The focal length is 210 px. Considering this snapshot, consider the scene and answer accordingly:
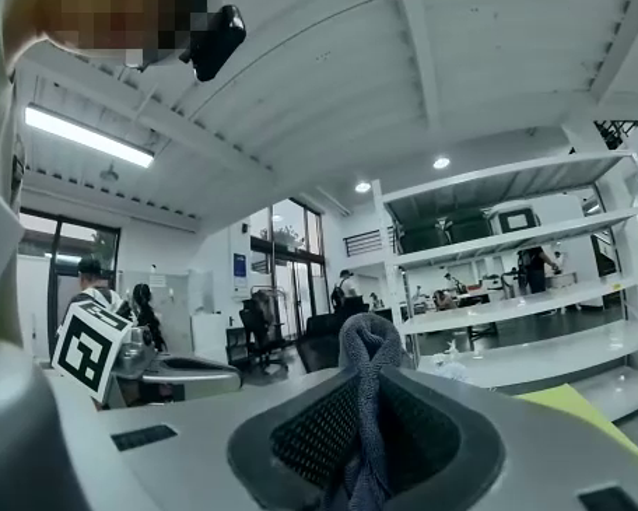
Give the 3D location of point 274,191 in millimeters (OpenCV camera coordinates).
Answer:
(-569, -806, 2678)

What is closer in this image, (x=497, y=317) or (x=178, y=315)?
(x=497, y=317)

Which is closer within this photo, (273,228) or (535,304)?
(535,304)

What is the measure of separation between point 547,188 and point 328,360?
230.6cm

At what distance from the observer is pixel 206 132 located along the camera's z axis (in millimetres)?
1834

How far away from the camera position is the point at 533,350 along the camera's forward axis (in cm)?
92.6

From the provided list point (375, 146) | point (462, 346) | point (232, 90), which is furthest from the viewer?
point (462, 346)

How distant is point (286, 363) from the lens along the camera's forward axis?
3494 millimetres

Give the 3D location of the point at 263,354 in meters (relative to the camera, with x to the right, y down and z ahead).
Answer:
(-1.007, 1.698, 3.530)

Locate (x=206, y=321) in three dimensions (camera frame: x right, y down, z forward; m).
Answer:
(-1.695, 0.942, 3.019)

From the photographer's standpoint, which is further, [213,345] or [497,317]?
[213,345]

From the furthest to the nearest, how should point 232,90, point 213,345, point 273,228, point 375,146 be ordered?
point 273,228, point 213,345, point 375,146, point 232,90

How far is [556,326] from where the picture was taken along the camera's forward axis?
191.5 cm

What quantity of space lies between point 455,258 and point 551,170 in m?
0.943

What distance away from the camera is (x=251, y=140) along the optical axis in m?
2.059

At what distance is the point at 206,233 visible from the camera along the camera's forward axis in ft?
11.815

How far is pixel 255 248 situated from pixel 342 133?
3601mm

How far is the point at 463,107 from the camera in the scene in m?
1.520

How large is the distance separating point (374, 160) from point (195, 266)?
129.63 inches

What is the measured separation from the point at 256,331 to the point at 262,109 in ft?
9.686

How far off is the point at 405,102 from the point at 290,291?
480.6 cm

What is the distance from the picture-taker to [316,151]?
230.3 centimetres

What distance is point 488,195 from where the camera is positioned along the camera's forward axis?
123.5cm
